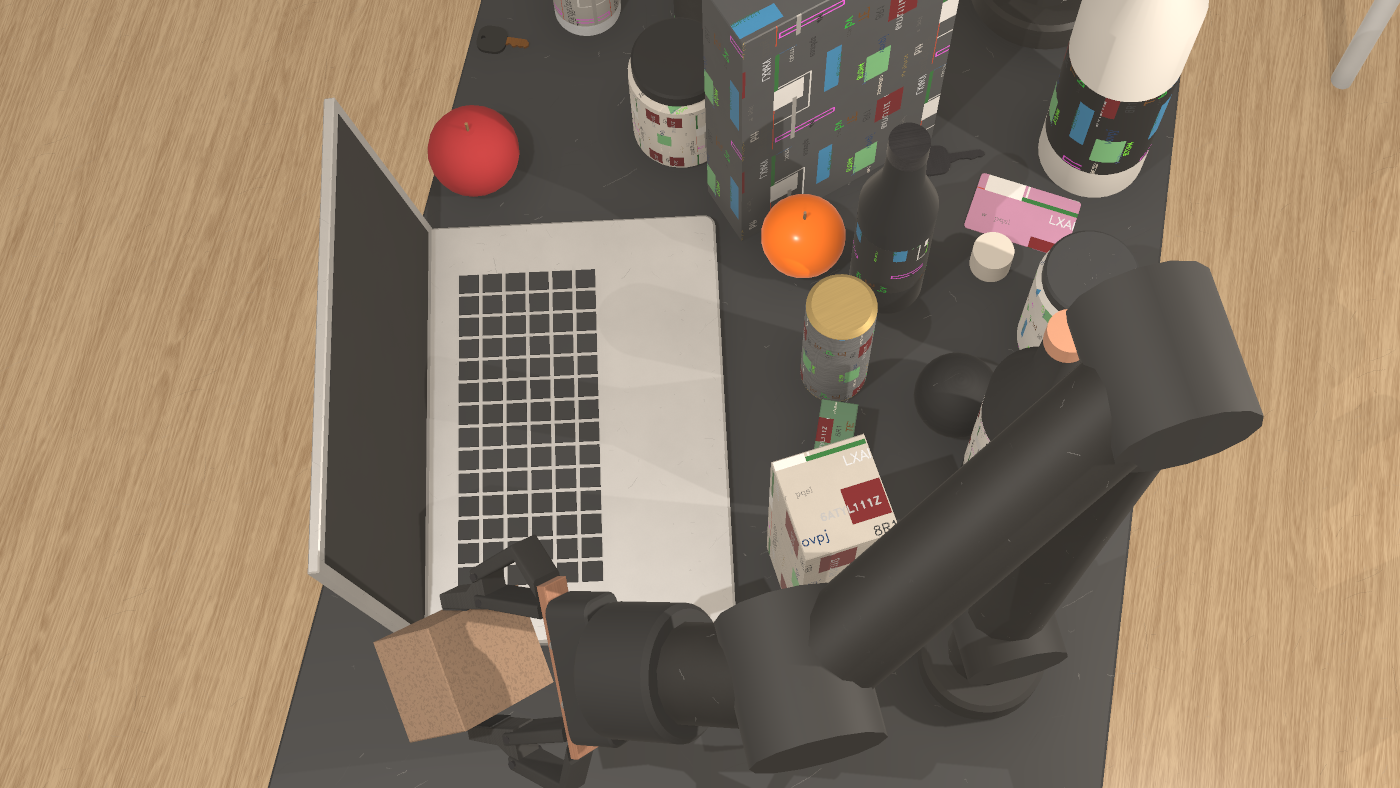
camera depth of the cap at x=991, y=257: 1.49m
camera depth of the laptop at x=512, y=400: 1.47m
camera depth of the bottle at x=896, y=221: 1.36m
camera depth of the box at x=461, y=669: 1.03m
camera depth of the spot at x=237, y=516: 2.27m
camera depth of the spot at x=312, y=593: 2.24m
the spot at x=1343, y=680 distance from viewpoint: 2.17m
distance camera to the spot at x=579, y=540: 1.43m
